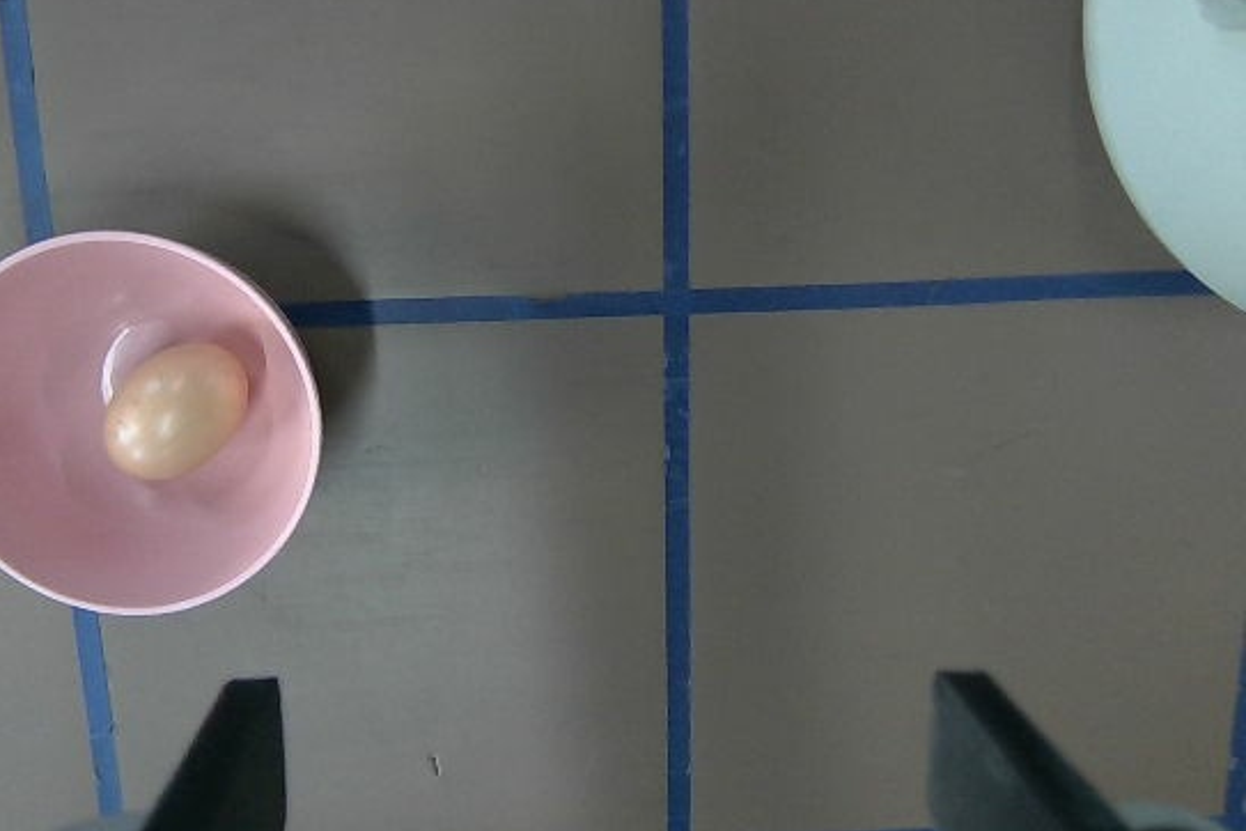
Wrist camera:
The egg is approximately 60 millimeters in width.
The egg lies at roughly 393 millimeters from the camera.
